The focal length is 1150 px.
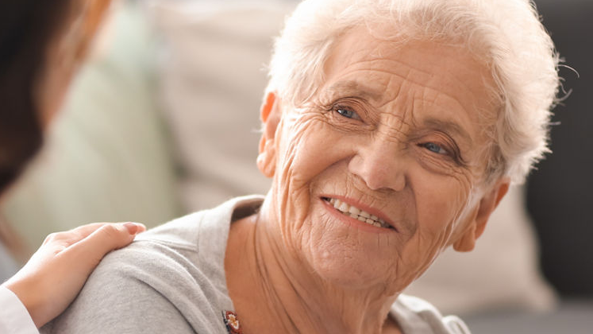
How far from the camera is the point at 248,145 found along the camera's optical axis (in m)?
2.28

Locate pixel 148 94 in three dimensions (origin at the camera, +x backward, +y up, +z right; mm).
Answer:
(-2298, 146, -299)

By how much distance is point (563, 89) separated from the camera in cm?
234

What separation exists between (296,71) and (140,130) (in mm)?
968

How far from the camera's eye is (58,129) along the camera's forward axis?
2.00m

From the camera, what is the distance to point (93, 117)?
6.86 ft

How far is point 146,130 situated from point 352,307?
3.42 ft

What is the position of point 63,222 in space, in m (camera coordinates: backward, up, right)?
(-1.84, -0.09, -0.38)

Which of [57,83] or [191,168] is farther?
[191,168]

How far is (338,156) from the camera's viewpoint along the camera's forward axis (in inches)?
48.6

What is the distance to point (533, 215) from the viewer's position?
8.27ft

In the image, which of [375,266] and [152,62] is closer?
[375,266]

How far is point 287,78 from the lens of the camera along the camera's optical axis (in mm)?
1307

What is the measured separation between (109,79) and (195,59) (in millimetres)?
184

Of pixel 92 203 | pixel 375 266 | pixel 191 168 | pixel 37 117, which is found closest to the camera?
pixel 37 117

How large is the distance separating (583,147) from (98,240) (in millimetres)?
1517

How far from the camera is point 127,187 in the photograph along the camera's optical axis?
2077 millimetres

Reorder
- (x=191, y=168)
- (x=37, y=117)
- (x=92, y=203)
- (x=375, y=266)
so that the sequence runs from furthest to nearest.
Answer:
(x=191, y=168) > (x=92, y=203) > (x=375, y=266) > (x=37, y=117)

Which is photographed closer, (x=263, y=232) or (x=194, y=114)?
(x=263, y=232)

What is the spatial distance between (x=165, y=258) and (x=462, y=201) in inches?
13.3

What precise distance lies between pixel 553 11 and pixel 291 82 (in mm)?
1282

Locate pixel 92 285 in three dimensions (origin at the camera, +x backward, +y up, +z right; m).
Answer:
(-1.13, -0.12, -0.20)

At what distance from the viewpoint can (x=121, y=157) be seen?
210 centimetres
